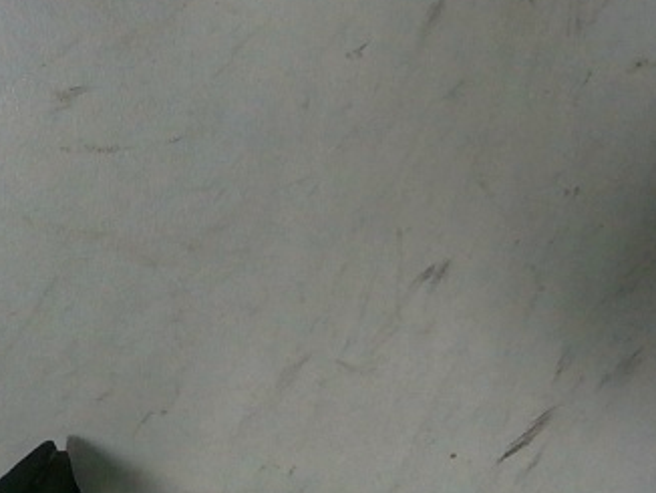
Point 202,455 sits 99 mm from the camera.
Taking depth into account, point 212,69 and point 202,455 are 47 mm apart.
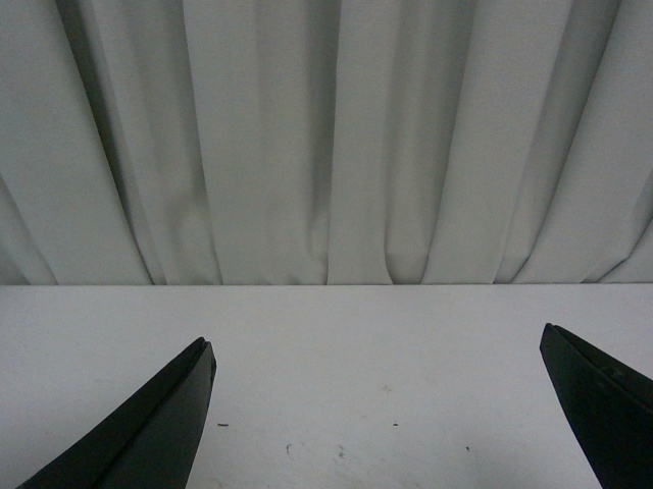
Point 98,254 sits 497 mm from the camera.
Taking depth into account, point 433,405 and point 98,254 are 423 mm apart.
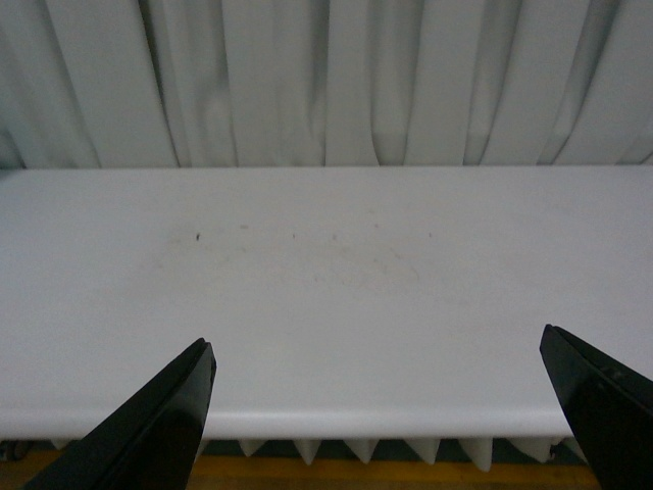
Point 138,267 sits 499 mm from the camera.
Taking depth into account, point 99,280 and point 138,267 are 46 mm apart.
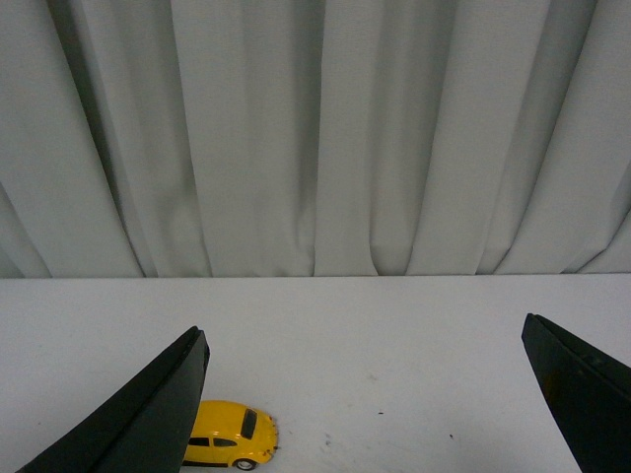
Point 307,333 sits 447 mm from the camera.
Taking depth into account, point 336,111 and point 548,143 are 240 mm apart.
